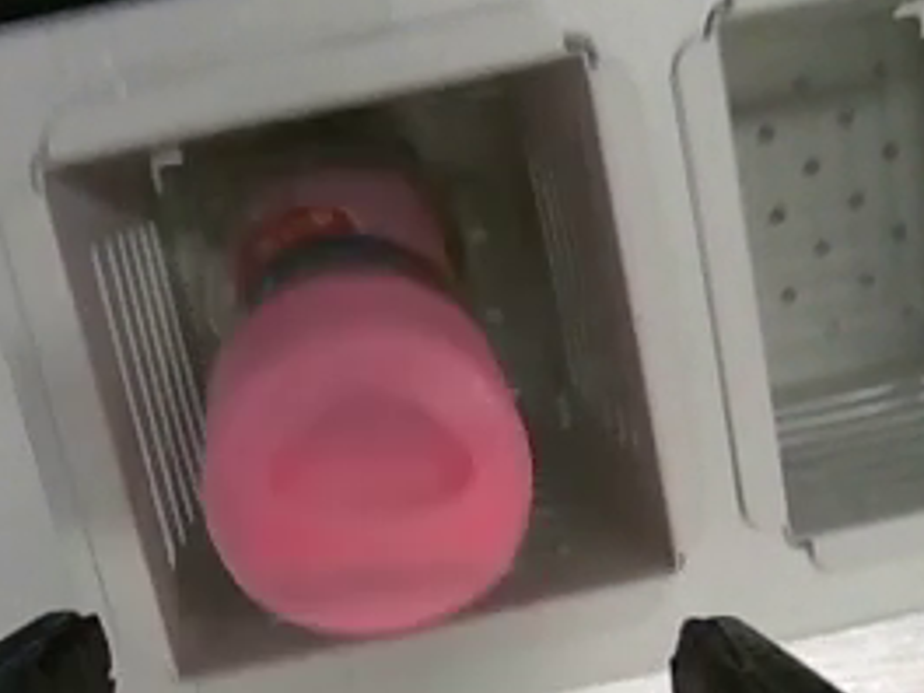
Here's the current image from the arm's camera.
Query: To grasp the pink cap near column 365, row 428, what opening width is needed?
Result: Roughly 1.5 in
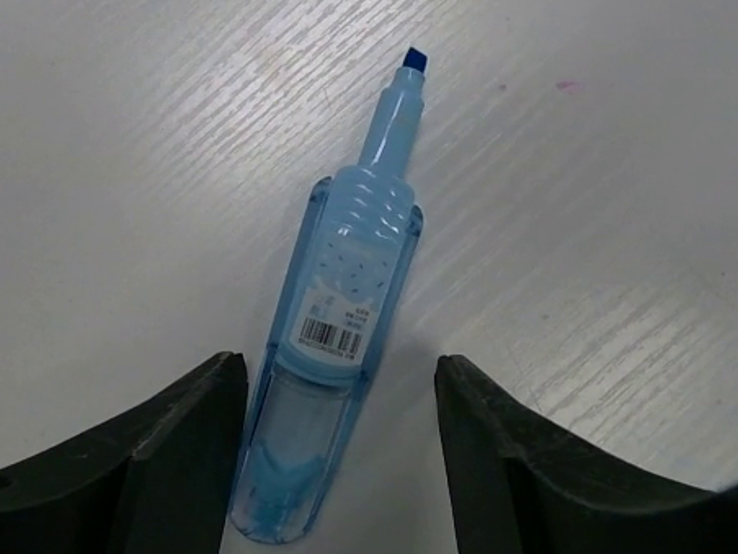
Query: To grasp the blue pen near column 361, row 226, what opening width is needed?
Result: Roughly 1.0 in
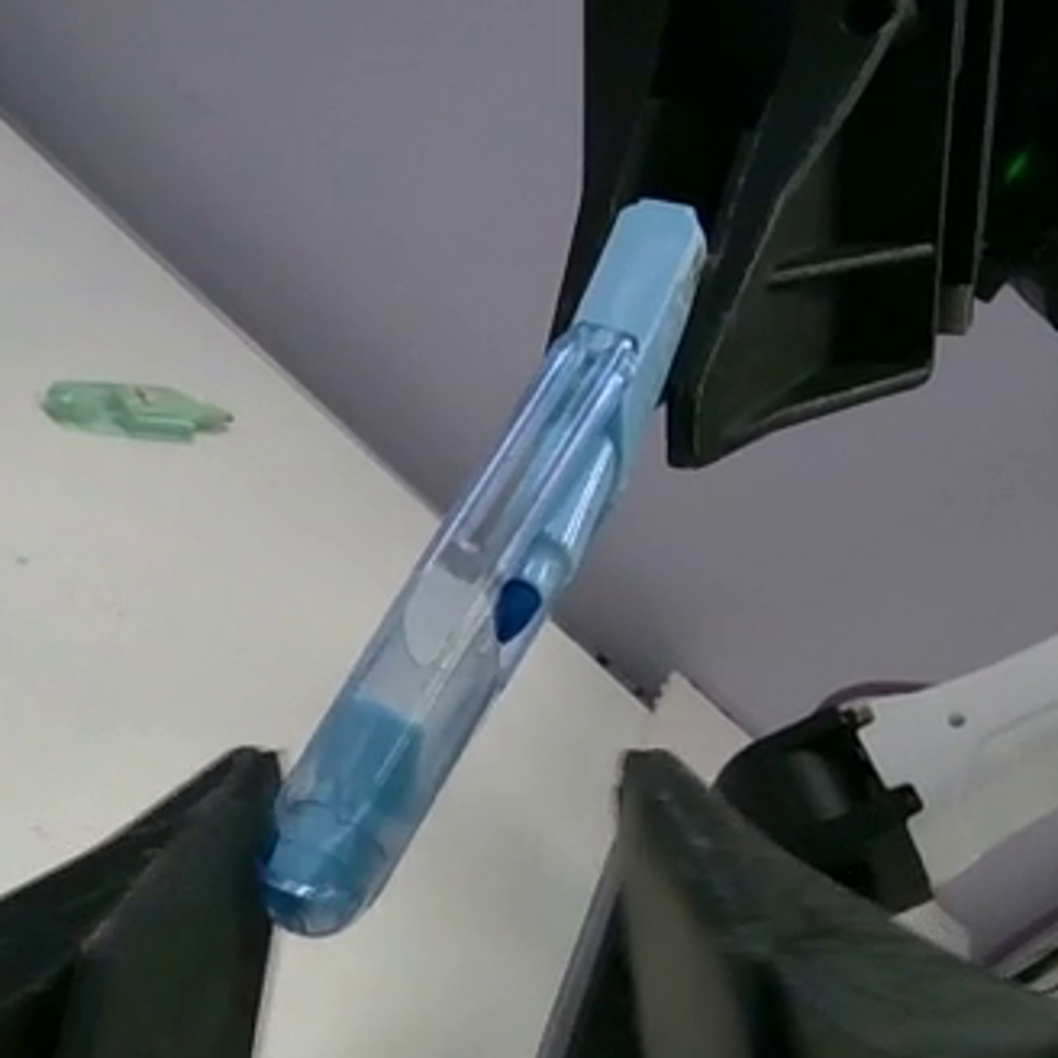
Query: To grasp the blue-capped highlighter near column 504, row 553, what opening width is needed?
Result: Roughly 0.6 in
